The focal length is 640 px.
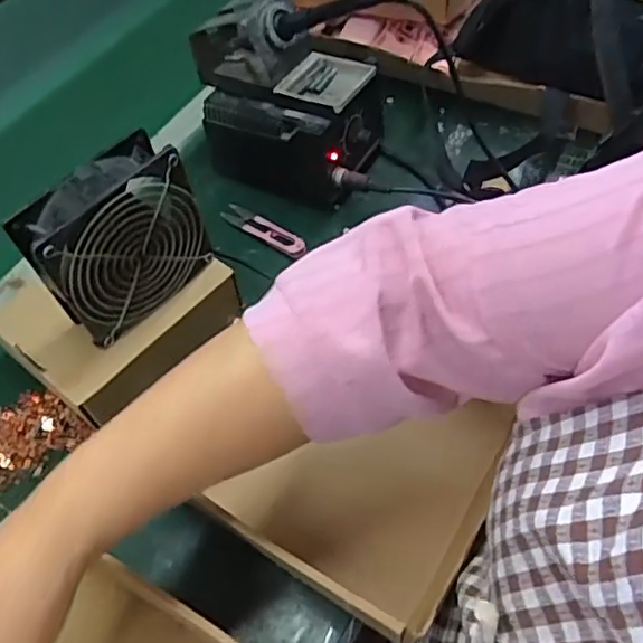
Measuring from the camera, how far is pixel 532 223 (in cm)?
28.7

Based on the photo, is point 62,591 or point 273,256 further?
point 273,256

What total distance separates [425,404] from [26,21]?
2.998 ft

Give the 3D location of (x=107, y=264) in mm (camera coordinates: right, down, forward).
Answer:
(-149, -40, 451)

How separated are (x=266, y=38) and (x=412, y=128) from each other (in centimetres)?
22.7

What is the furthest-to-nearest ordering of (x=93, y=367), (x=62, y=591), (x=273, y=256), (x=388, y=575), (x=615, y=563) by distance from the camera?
(x=273, y=256) → (x=93, y=367) → (x=388, y=575) → (x=62, y=591) → (x=615, y=563)

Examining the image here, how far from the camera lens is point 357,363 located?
311 mm

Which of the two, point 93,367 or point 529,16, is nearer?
point 93,367

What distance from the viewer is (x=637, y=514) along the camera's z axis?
0.725 feet

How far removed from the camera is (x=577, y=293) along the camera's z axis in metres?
0.265

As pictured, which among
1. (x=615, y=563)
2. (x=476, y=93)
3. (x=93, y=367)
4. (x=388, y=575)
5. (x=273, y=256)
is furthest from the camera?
(x=476, y=93)

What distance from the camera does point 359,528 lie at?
0.452 meters

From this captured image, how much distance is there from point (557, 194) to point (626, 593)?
16.8 cm

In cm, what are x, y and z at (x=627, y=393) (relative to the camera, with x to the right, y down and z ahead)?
(12.9, 3.0, 26.5)

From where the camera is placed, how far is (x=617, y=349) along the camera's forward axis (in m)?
0.246

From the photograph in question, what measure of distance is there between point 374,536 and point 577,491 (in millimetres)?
219

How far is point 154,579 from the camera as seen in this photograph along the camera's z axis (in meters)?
0.439

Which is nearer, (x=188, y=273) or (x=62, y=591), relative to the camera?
(x=62, y=591)

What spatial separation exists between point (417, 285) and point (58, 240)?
0.793 ft

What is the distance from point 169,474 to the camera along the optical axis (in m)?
0.302

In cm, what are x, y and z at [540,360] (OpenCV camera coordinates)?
(10.3, 1.8, 29.7)

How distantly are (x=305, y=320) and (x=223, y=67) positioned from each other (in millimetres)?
431

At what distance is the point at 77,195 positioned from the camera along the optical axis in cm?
42.6
